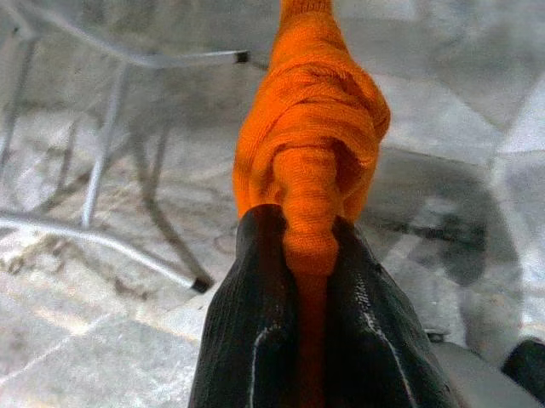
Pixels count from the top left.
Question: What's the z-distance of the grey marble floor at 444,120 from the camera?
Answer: 65.9 cm

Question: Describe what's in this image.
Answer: A dark two-fingered gripper has a bunched-up orange knit item over a grey stone-look floor, with metal tube legs with black tips at the left.

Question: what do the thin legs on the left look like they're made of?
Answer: Metal tubing

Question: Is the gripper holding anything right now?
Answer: Yes, it looks to be pinching a bunched-up piece of orange knit fabric.

